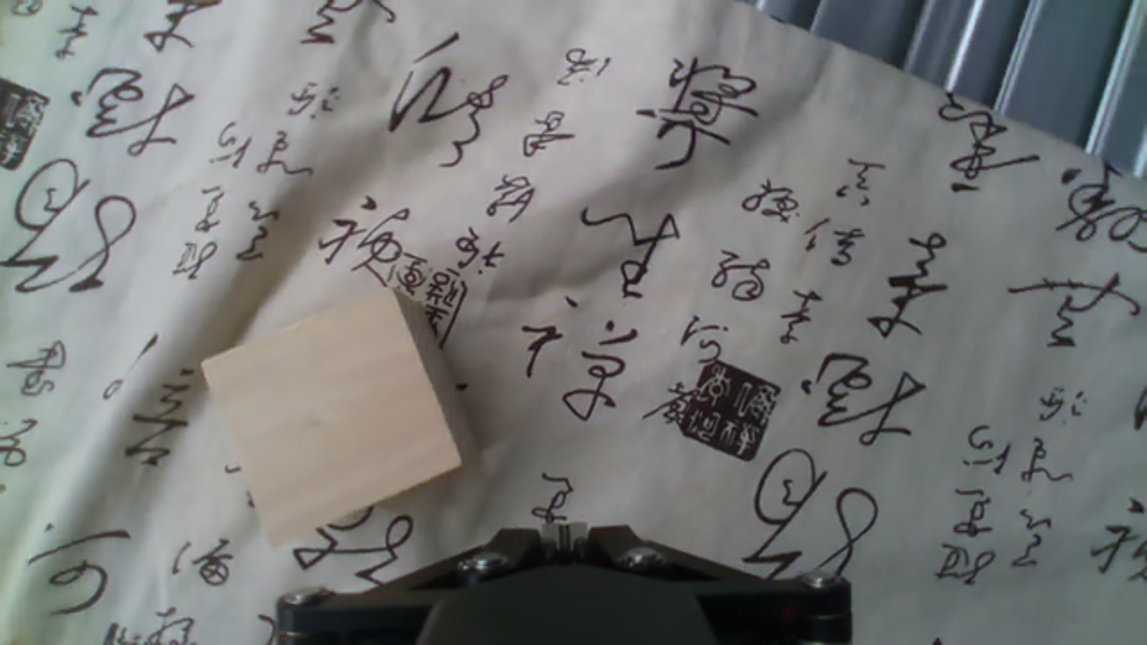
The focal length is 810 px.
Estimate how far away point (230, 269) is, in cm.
29.2
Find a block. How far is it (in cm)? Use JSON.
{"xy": [332, 393], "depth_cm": 24.0}
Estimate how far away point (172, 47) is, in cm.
30.1
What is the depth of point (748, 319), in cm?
29.9
